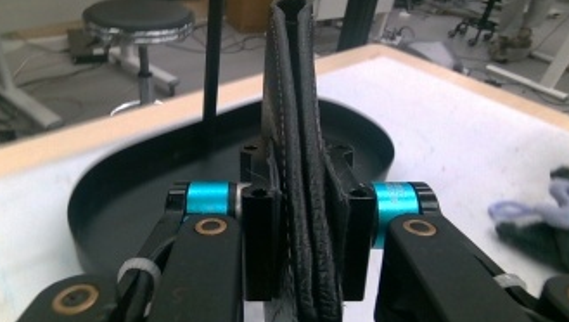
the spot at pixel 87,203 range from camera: 26.7 centimeters
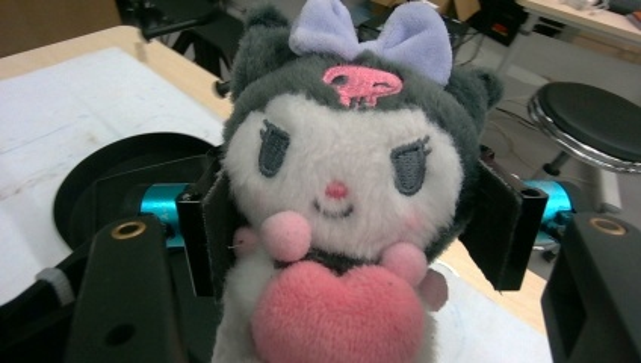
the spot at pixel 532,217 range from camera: 7.9 centimeters
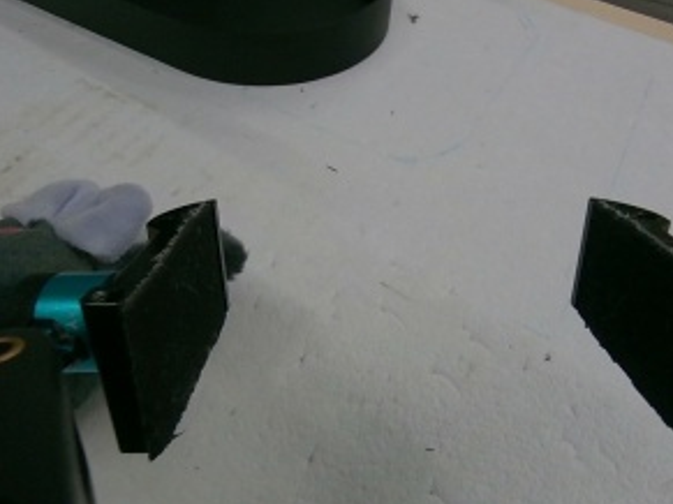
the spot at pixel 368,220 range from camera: 21.2 centimeters
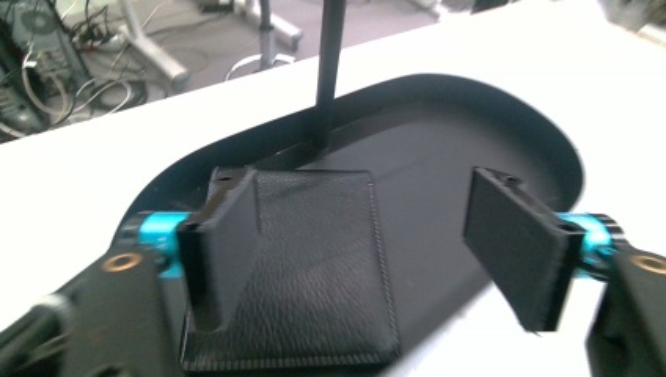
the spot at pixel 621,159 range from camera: 28.4 centimeters
